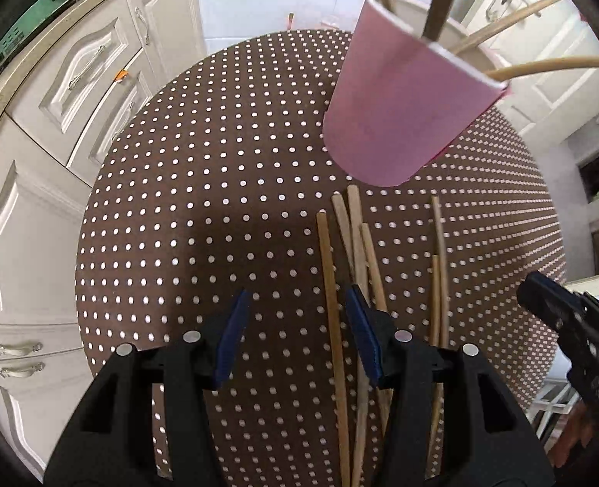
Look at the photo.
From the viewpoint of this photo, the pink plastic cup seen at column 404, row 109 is 8.6 cm away.
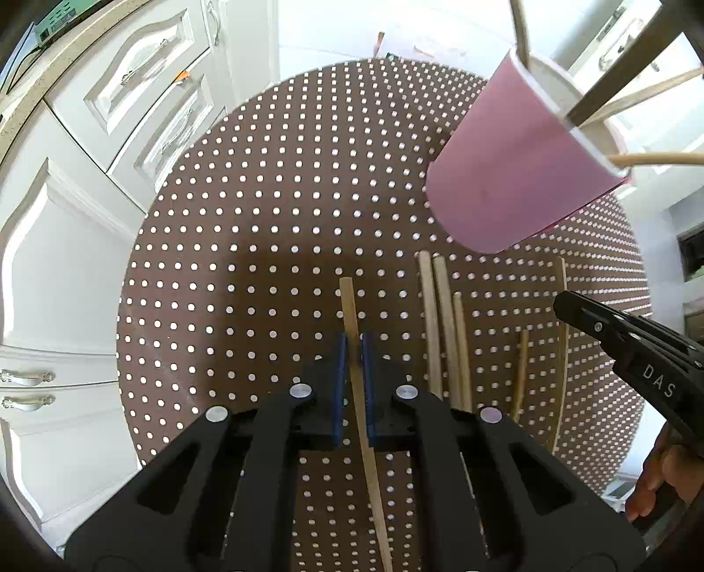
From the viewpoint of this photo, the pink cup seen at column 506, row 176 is 10.2 cm away.
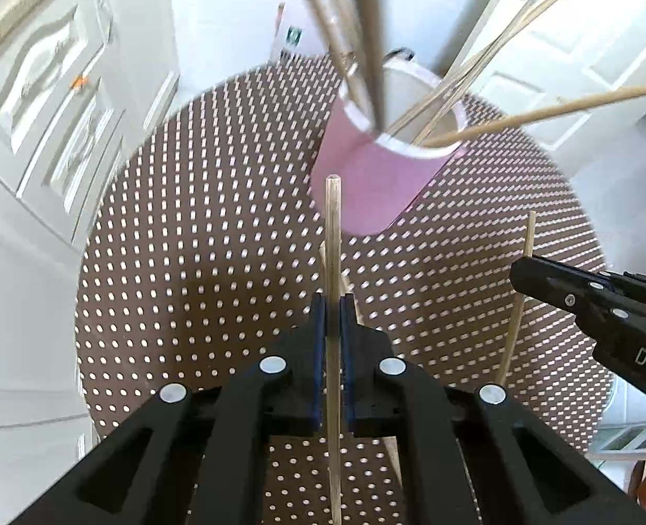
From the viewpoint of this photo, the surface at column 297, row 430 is 7.1 cm away.
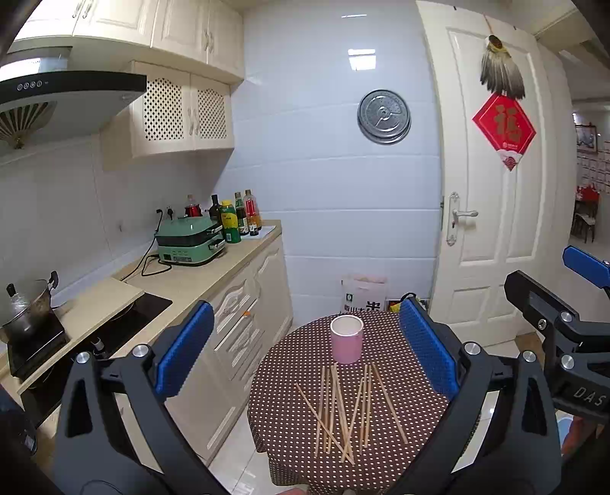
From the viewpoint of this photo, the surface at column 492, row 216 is 86.8 cm away.
